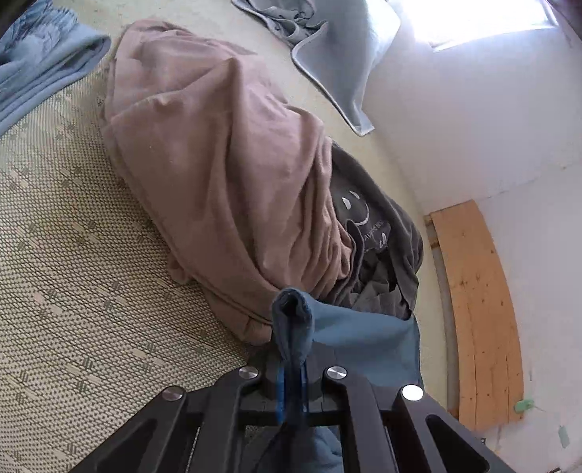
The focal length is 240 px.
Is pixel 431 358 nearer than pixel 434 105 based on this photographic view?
Yes

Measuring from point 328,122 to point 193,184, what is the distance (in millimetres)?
485

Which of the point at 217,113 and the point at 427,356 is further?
the point at 427,356

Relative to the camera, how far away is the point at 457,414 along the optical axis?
2.498 feet

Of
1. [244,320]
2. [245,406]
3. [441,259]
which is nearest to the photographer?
[245,406]

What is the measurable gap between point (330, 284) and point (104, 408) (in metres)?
0.163

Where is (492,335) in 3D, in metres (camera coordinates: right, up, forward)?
(1.107, -0.504, 0.916)

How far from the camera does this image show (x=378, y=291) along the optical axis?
0.942ft

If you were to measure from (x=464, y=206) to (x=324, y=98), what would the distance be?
1505mm

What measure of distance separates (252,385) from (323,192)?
109 millimetres

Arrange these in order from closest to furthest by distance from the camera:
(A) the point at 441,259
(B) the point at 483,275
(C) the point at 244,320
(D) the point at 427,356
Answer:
(C) the point at 244,320
(D) the point at 427,356
(B) the point at 483,275
(A) the point at 441,259

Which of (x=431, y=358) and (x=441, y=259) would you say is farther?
(x=441, y=259)

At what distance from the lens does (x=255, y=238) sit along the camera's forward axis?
121 mm

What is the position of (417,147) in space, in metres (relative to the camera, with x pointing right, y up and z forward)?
(0.770, 0.564, 1.291)

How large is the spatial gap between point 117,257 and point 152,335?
4.5 centimetres

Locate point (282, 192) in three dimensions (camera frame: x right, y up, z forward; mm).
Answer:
(-4, 23, 127)

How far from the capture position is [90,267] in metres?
0.092

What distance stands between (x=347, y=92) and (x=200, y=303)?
0.778 metres

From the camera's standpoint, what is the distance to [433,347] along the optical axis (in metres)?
0.727

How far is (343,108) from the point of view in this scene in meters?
0.684

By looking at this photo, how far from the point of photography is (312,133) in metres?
0.143

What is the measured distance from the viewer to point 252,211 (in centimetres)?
11.8

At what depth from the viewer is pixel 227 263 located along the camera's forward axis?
0.392ft
